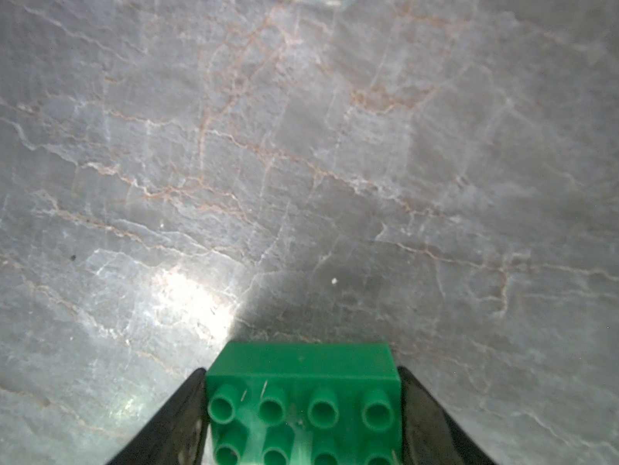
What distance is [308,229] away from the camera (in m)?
0.095

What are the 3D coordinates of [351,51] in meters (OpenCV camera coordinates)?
(0.014, -0.056, 0.086)

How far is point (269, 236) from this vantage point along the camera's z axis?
0.097 metres

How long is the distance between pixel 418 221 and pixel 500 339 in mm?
49

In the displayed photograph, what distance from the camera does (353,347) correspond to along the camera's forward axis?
96mm

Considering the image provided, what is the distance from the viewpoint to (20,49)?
9.7 centimetres

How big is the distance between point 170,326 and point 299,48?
0.110 metres

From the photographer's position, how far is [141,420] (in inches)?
4.47

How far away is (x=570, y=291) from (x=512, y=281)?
0.018m

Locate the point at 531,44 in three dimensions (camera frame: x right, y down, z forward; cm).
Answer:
(6.8, -5.4, 8.2)

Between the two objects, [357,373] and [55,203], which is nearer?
[357,373]

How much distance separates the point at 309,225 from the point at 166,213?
0.185 ft

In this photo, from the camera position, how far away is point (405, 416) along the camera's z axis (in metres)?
0.081

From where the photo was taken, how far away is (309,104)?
0.090 meters

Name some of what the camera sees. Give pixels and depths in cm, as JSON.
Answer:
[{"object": "green oblong brick", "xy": [301, 402], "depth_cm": 8.1}]

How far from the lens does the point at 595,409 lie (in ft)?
0.309

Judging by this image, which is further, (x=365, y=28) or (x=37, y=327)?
(x=37, y=327)
